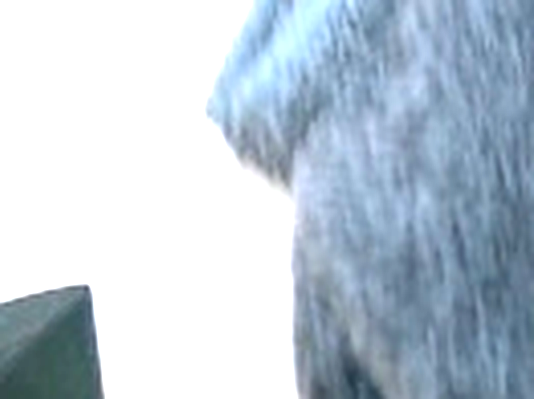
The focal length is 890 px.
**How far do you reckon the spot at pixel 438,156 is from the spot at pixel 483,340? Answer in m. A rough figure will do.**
0.02

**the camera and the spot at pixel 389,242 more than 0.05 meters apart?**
yes

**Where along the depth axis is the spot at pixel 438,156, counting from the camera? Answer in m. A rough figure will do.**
0.11

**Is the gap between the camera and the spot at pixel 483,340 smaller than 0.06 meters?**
no

